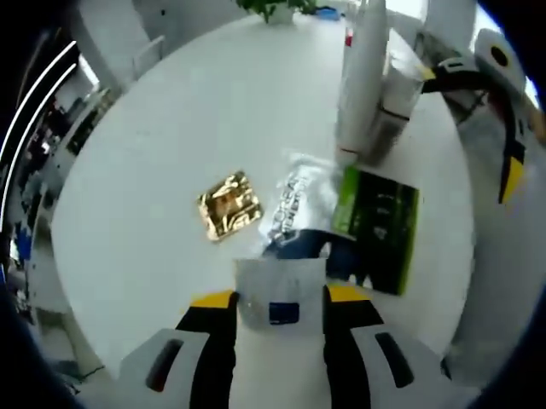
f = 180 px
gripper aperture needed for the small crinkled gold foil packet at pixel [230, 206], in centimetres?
Maybe 6.4 cm.
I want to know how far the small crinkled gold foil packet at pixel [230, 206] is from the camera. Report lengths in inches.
Maybe 7.4 in.
